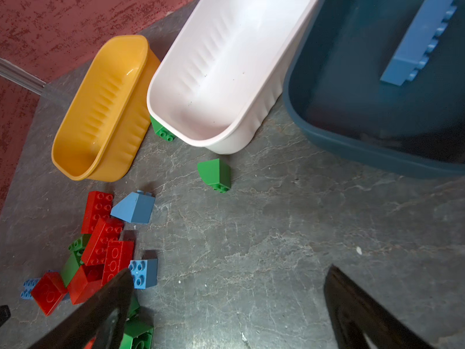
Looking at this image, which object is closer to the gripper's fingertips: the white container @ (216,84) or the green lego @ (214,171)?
green lego
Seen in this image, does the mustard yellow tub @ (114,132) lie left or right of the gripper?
left
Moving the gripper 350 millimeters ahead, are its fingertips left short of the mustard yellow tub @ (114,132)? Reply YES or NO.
NO
